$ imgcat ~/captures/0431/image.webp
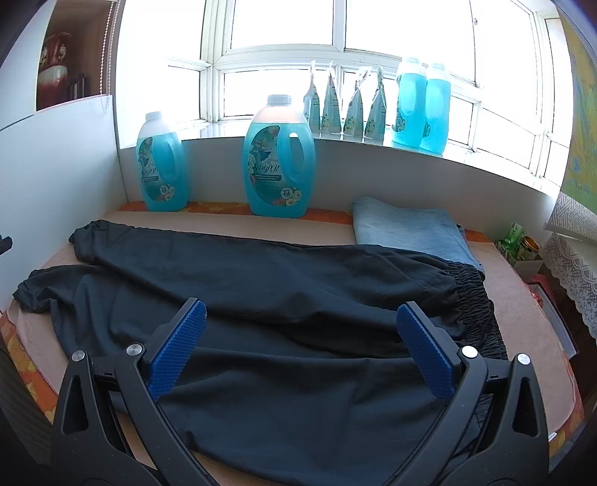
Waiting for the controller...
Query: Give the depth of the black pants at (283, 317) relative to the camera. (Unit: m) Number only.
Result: 0.258
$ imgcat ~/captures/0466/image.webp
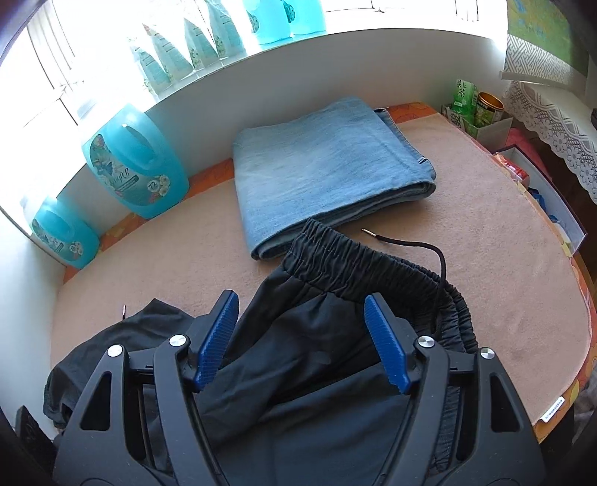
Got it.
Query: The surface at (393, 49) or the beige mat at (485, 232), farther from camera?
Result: surface at (393, 49)
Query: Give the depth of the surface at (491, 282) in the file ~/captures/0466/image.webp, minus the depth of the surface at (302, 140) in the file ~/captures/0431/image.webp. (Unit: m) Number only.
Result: -0.253
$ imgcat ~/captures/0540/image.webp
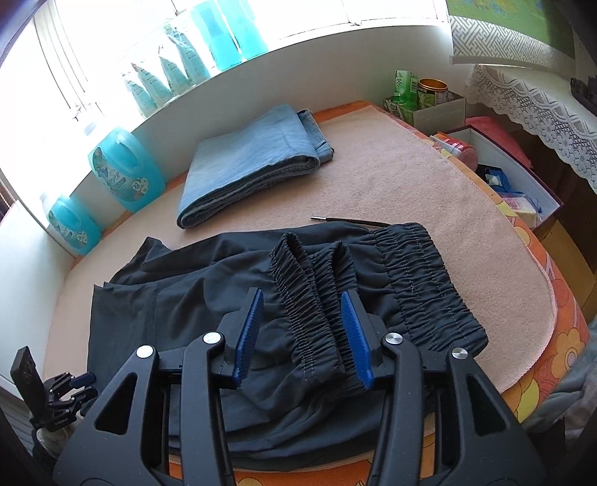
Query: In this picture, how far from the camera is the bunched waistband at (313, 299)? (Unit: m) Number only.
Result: 0.153
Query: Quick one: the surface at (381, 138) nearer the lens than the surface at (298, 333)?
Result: No
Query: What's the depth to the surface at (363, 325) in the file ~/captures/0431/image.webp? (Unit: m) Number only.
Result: 0.244
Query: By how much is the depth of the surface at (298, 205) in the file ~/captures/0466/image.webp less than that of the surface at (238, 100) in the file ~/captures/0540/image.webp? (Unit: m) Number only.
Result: 0.149
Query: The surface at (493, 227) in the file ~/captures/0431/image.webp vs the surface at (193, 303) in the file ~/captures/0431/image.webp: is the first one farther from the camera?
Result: Yes
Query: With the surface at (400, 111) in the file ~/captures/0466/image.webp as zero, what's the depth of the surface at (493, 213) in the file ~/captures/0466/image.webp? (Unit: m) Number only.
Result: -0.169
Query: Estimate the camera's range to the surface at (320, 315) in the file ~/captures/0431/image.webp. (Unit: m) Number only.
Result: 0.250
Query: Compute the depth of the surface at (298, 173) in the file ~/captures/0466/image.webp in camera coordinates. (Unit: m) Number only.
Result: 0.327
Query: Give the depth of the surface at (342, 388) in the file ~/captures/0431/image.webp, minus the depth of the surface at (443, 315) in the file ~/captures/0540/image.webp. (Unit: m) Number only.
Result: 0.064
